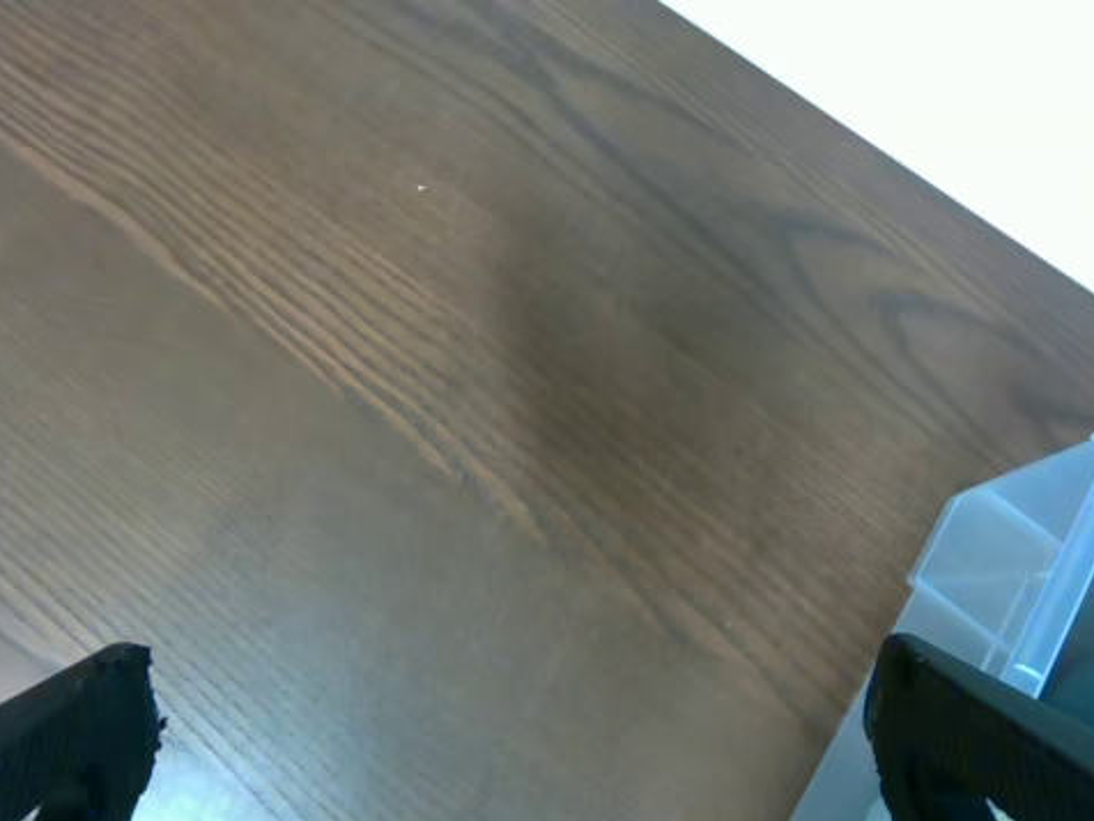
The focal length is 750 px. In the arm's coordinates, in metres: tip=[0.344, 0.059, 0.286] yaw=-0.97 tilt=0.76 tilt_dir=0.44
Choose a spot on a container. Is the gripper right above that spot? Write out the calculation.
Container: at (1072, 566)
Spot straight below the gripper: (405, 649)
Error right in the image ≈ 0.254 m
Error up in the image ≈ 0.032 m
Image right, in the arm's axes = (cos(yaw), sin(yaw)) = (cos(-0.97), sin(-0.97)) = (0.565, -0.825)
Image up, in the arm's axes = (-sin(yaw), cos(yaw)) = (0.825, 0.565)
Move = error right * image right + error up * image up = 0.254 * (0.565, -0.825) + 0.032 * (0.825, 0.565) = (0.170, -0.191) m
Target = tip + move = (0.344, 0.059) + (0.170, -0.191) = (0.514, -0.132) m
Distance to move = sqrt(0.170^2 + (-0.191)^2) = 0.256 m
Lined up (within 0.02 m)? 0.256 >= 0.02, so no
